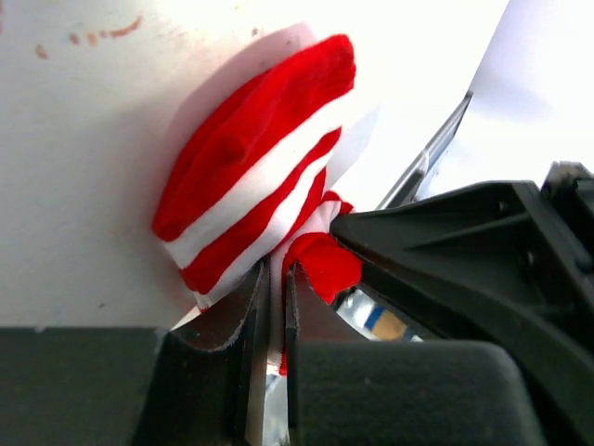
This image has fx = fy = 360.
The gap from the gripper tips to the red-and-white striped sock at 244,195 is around 5.2 cm.
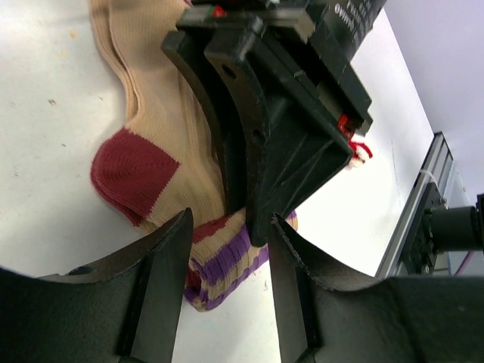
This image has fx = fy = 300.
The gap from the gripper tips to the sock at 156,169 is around 5.5 cm.
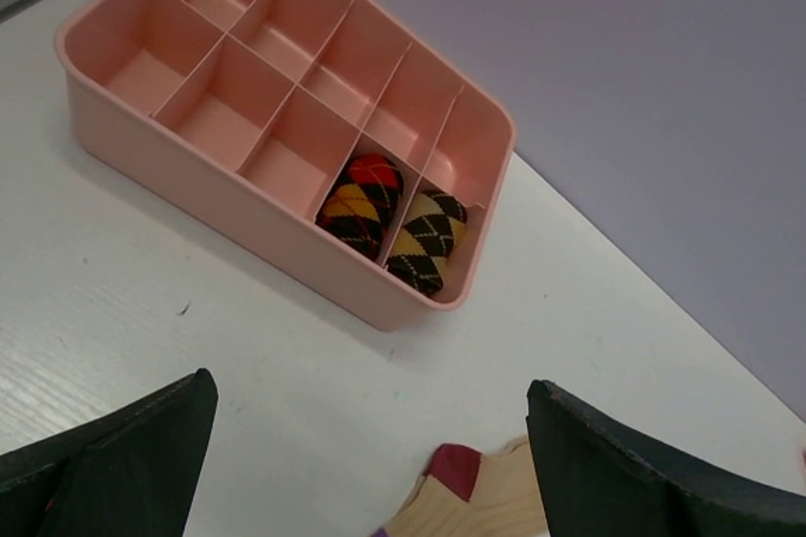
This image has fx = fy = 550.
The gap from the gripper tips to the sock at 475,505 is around 31.9 cm.
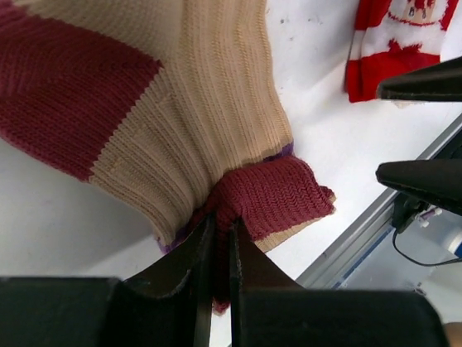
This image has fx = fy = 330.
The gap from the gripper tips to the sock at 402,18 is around 14.2 cm.
